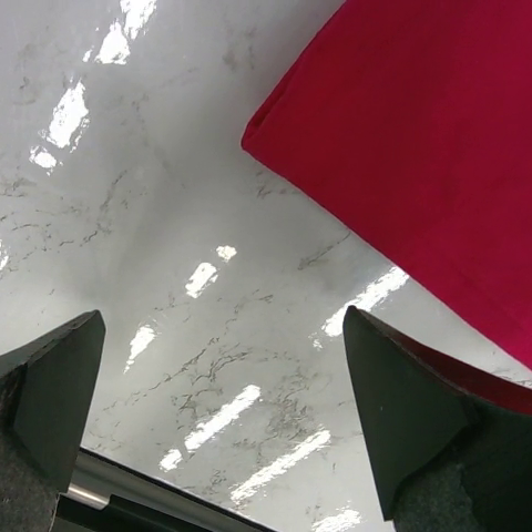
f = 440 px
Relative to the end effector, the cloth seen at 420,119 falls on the right.
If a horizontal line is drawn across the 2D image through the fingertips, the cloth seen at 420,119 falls above it.
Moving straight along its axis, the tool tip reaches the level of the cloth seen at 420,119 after 3.1 cm.
